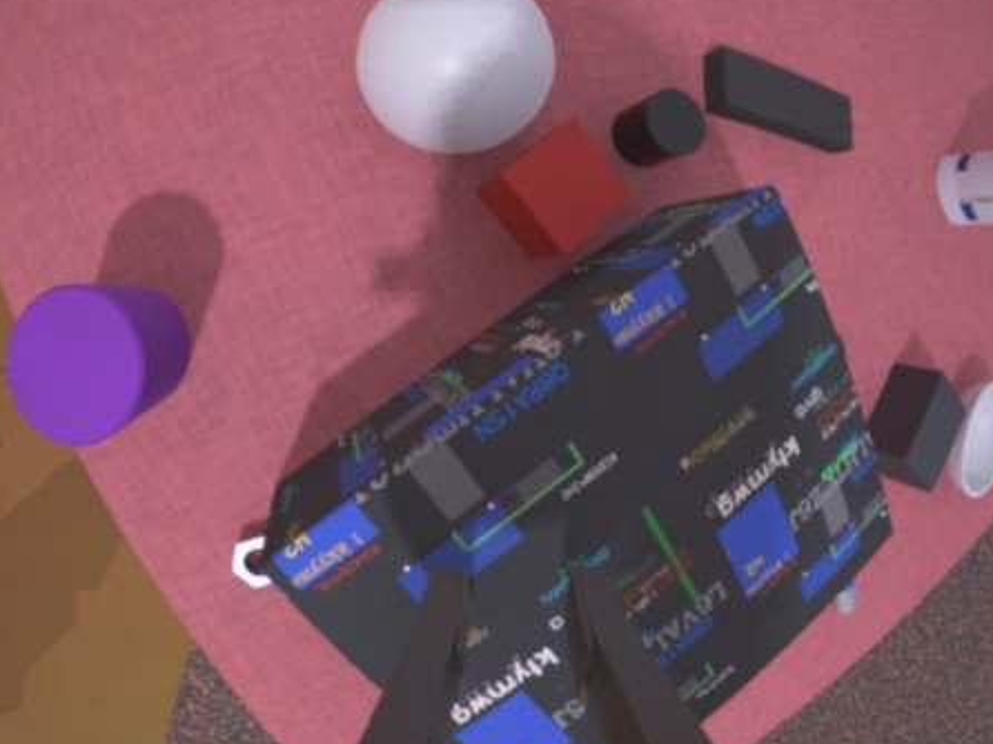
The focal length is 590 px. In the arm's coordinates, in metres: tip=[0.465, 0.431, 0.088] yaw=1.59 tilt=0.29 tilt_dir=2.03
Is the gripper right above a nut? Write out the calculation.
Nut: pixel (246, 562)
Where the gripper would land: (503, 577)
Offset right in the picture ≈ -0.084 m
Offset up in the picture ≈ -0.022 m (measured in the arm's xy plane; from this camera angle, the point appears above the landing spot)
Picture right, in the arm's axes = (cos(yaw), sin(yaw)) = (cos(1.59), sin(1.59)) = (-0.019, 1.000)
Picture up, in the arm's axes = (-sin(yaw), cos(yaw)) = (-1.000, -0.019)
Move = offset right * picture right + offset up * picture up = -0.084 * (-0.019, 1.000) + (-0.022) * (-1.000, -0.019) = (0.024, -0.084) m
Goal = tip + move = (0.465, 0.431) + (0.024, -0.084) = (0.489, 0.347) m
Distance to move = sqrt(0.024^2 + (-0.084)^2) = 0.087 m
Lined up (within 0.02 m)? 0.087 >= 0.02, so no
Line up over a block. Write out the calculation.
Block: pixel (555, 192)
Where the gripper would land: (503, 577)
Offset right in the picture ≈ 0.030 m
Offset up in the picture ≈ 0.115 m
Picture right, in the arm's axes = (cos(yaw), sin(yaw)) = (cos(1.59), sin(1.59)) = (-0.019, 1.000)
Picture up, in the arm's axes = (-sin(yaw), cos(yaw)) = (-1.000, -0.019)
Move = offset right * picture right + offset up * picture up = 0.030 * (-0.019, 1.000) + 0.115 * (-1.000, -0.019) = (-0.116, 0.028) m
Goal = tip + move = (0.465, 0.431) + (-0.116, 0.028) = (0.349, 0.459) m
Distance to move = sqrt((-0.116)^2 + 0.028^2) = 0.119 m
Lined up before the move (within 0.02 m)? 0.119 >= 0.02, so no
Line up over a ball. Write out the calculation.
Ball: pixel (455, 63)
Where the gripper would land: (503, 577)
Offset right in the picture ≈ -0.011 m
Offset up in the picture ≈ 0.148 m
Picture right, in the arm's axes = (cos(yaw), sin(yaw)) = (cos(1.59), sin(1.59)) = (-0.019, 1.000)
Picture up, in the arm's axes = (-sin(yaw), cos(yaw)) = (-1.000, -0.019)
Move = offset right * picture right + offset up * picture up = -0.011 * (-0.019, 1.000) + 0.148 * (-1.000, -0.019) = (-0.148, -0.014) m
Goal = tip + move = (0.465, 0.431) + (-0.148, -0.014) = (0.317, 0.417) m
Distance to move = sqrt((-0.148)^2 + (-0.014)^2) = 0.149 m
Lined up before the move (within 0.02 m)? 0.149 >= 0.02, so no
